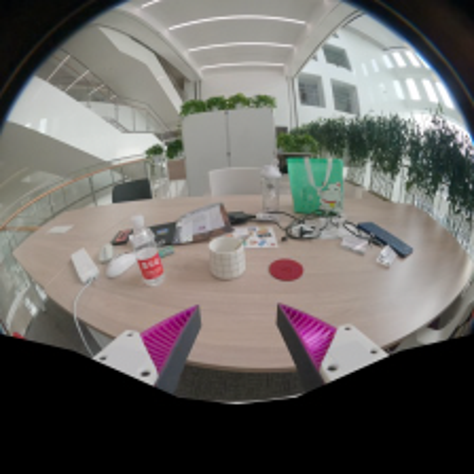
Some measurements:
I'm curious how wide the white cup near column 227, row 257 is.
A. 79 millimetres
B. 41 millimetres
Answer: A
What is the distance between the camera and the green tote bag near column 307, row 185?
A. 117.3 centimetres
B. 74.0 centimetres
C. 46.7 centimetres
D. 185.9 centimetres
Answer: B
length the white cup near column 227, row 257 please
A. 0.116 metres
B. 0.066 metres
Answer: A
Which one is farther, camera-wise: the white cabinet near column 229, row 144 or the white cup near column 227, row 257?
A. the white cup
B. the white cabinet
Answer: B
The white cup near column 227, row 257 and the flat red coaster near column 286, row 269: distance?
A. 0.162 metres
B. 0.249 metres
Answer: A
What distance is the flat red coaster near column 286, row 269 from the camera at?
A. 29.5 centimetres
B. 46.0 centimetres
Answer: B
